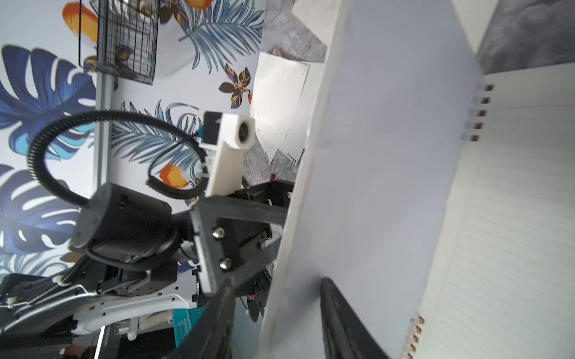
The approach-axis offset between the TCP and the open notebook seen at (498, 248) is 5.4 centimetres.
Lining my fingers up with the open notebook seen at (498, 248) takes a sideways move of 16.8 centimetres to the right.
